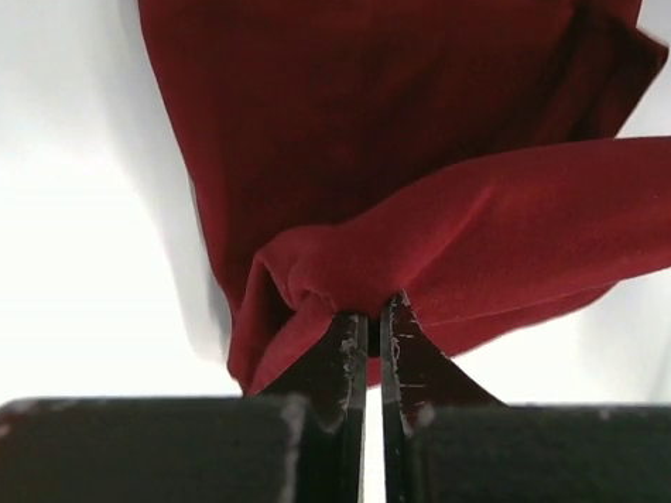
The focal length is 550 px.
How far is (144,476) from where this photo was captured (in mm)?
33

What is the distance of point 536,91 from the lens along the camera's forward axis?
0.265m

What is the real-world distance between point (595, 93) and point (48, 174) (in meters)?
0.255

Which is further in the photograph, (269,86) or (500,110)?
(500,110)

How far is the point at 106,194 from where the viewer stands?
0.728ft

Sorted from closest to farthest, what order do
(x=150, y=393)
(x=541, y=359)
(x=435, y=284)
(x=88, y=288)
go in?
(x=435, y=284)
(x=88, y=288)
(x=150, y=393)
(x=541, y=359)

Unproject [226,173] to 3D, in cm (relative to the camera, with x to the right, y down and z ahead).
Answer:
(-4.2, -3.1, 22.1)

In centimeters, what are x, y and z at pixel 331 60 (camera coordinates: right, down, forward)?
(-0.1, -7.7, 21.9)

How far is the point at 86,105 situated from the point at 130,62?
22mm

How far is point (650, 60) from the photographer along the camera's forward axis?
0.275 meters

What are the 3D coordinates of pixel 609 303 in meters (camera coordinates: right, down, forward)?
(0.201, 0.038, 0.390)

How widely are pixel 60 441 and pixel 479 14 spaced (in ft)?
0.805

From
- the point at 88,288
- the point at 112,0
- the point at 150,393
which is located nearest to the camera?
the point at 112,0

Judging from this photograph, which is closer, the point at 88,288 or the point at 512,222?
the point at 512,222

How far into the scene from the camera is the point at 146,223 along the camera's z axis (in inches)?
9.19

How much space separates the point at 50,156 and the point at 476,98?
18.0cm

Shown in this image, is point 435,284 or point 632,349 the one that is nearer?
point 435,284

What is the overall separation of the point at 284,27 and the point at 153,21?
0.150 feet

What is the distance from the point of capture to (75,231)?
0.224 metres

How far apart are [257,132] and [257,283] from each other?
0.195ft

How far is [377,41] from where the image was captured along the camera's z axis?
0.223m

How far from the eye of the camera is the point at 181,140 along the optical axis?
212mm

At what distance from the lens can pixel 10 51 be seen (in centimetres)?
18.9
